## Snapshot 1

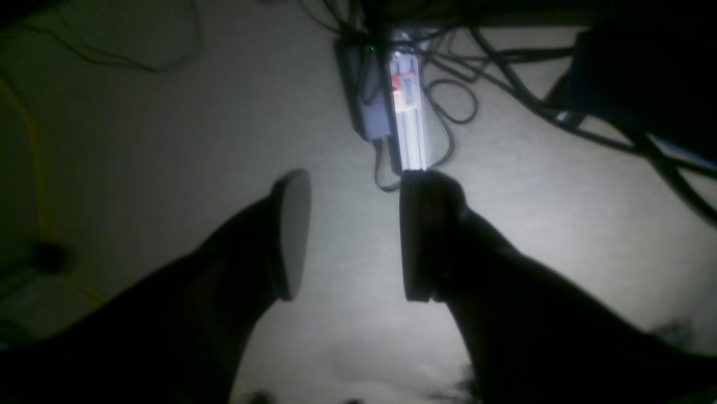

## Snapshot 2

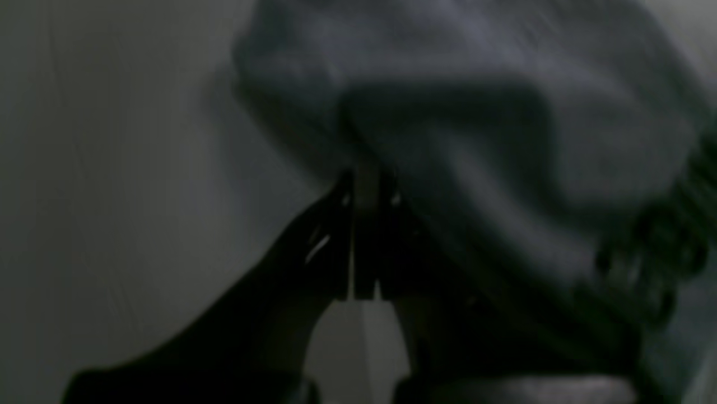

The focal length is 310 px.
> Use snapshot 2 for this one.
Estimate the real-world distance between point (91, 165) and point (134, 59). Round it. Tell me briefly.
Straight line: 2 in.
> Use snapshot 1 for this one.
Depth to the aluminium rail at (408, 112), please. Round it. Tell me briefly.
The camera is 26 in from the aluminium rail at (408, 112).
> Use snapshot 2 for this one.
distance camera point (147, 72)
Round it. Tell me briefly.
It's 6 in away.
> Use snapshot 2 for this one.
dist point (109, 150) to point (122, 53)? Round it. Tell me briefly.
Best guess: 2 in.
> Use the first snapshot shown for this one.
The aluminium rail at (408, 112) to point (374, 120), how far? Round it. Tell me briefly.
I get 3 in.
